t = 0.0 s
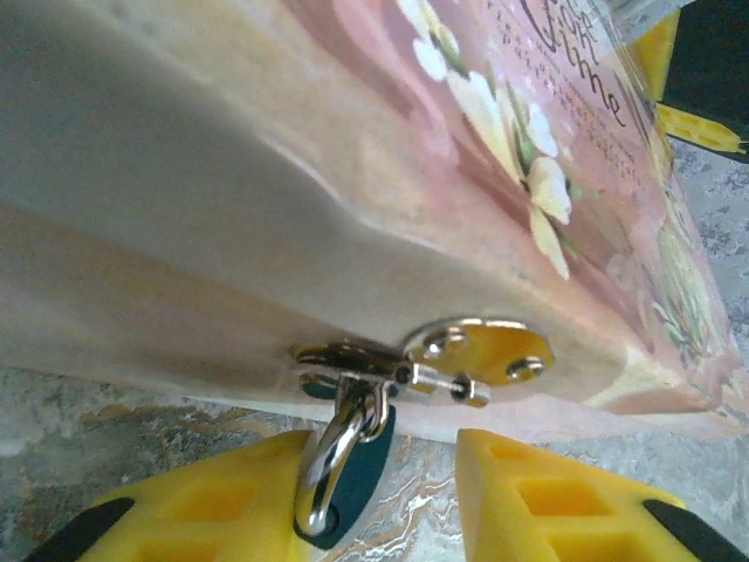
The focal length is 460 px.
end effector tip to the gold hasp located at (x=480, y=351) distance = 3.9 cm.
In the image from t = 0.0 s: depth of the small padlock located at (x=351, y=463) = 7.8 cm.
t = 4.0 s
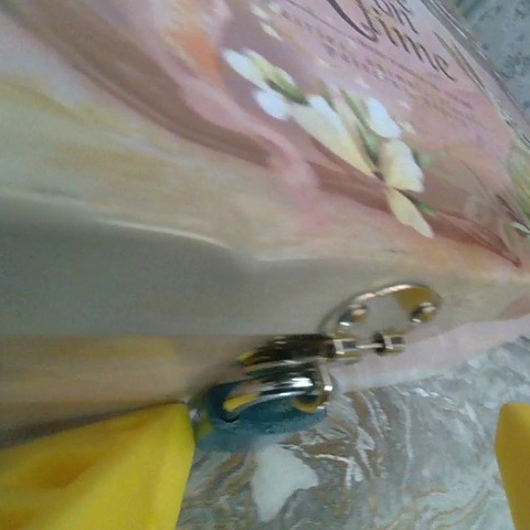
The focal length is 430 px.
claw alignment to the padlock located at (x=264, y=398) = 1.4 cm left / 1.5 cm up.
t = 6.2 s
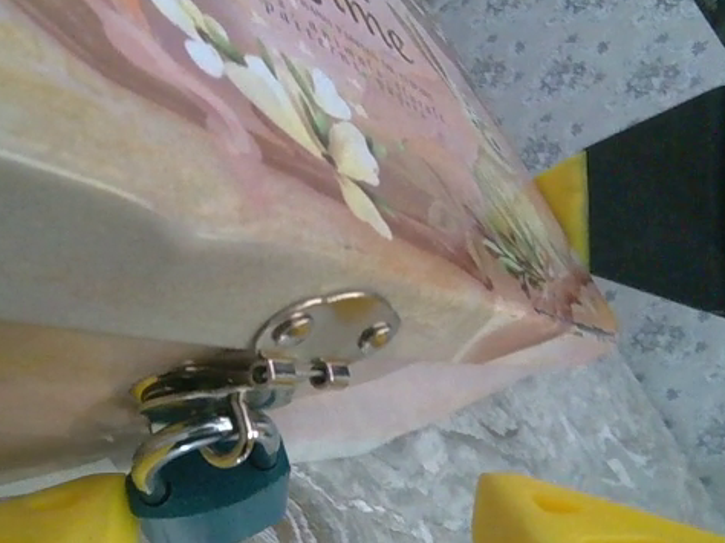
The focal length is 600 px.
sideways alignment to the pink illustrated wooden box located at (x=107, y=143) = 1.5 cm left.
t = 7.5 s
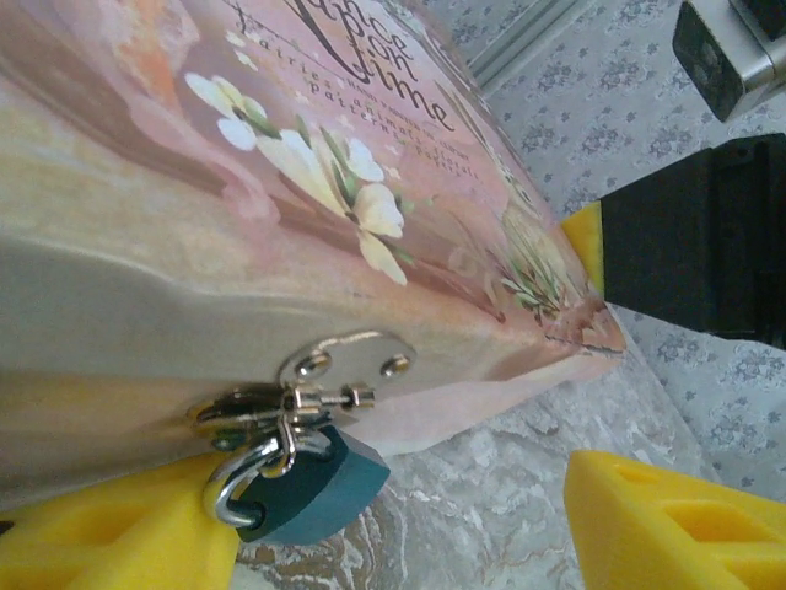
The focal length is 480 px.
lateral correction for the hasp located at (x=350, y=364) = 0.7 cm left.
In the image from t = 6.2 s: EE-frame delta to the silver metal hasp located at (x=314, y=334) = 0.2 cm right / 3.4 cm up / 0.6 cm back.
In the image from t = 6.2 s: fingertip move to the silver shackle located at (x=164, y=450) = 1.8 cm left / 1.7 cm up / 0.7 cm back.
